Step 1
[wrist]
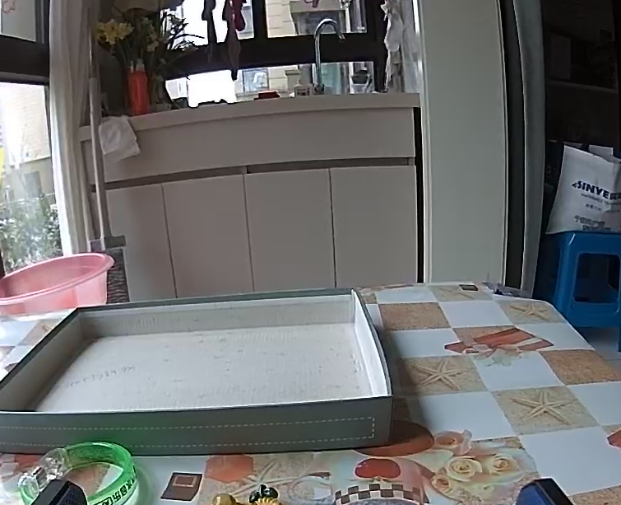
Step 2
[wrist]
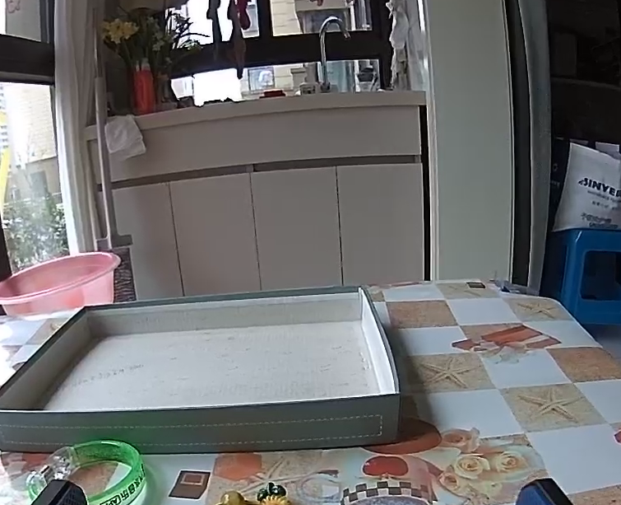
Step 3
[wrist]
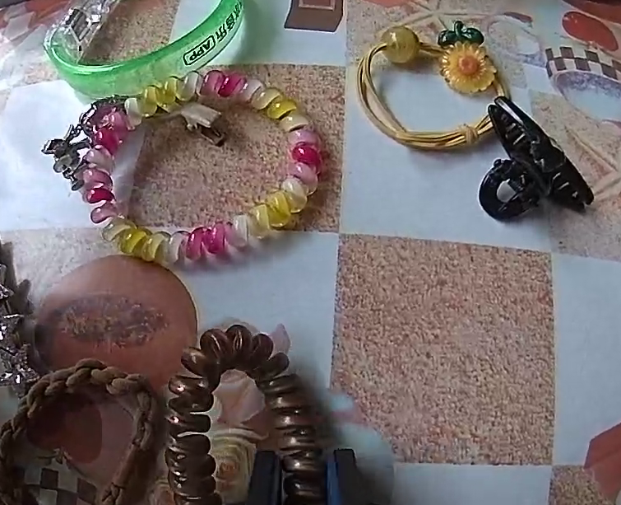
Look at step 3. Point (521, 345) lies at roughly 14 cm from the camera.
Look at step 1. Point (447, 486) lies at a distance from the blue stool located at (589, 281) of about 170 cm.
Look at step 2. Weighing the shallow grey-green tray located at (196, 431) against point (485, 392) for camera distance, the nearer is the shallow grey-green tray located at (196, 431).
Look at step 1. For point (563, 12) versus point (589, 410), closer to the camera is point (589, 410).
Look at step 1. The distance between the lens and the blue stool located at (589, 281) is 166 cm.
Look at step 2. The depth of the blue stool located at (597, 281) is 165 cm.
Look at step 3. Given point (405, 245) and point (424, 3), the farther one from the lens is point (424, 3).
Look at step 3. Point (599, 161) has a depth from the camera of 16 cm.
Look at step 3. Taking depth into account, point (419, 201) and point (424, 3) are 9 cm apart.
